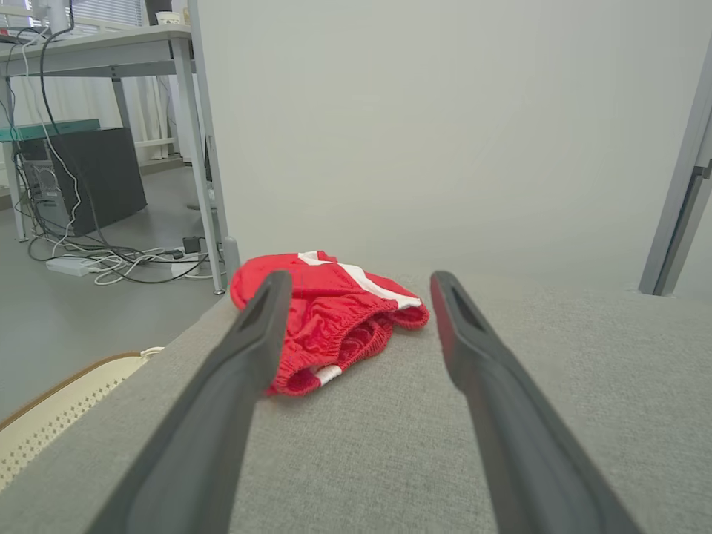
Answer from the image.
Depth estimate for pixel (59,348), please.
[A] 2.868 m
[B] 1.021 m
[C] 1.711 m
B
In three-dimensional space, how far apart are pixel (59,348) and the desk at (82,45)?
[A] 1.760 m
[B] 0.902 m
B
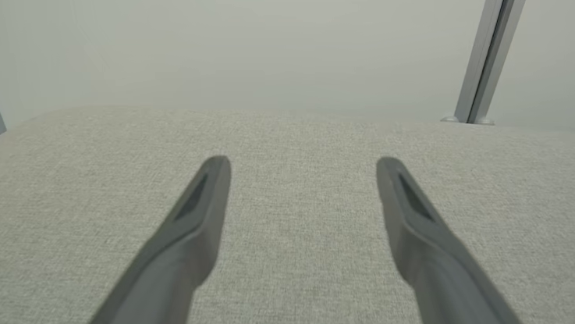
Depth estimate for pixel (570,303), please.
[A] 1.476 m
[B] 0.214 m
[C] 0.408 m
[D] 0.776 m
B
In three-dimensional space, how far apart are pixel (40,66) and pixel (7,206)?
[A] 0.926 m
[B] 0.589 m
B
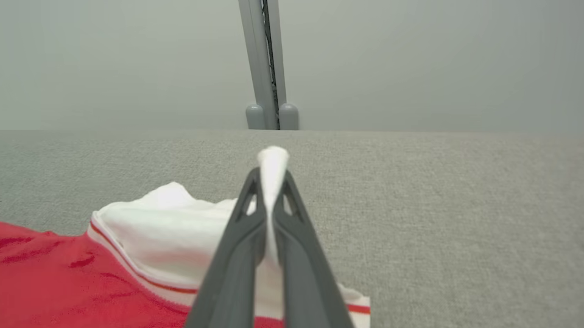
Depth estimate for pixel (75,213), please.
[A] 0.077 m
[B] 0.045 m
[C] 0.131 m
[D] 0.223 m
D
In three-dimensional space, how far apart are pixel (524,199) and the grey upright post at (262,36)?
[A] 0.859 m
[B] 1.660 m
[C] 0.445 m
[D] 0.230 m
C
